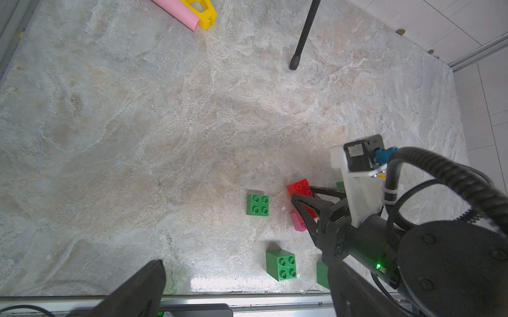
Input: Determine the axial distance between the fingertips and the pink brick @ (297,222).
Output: 167 millimeters
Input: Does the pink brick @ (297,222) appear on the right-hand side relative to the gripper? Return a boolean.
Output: true
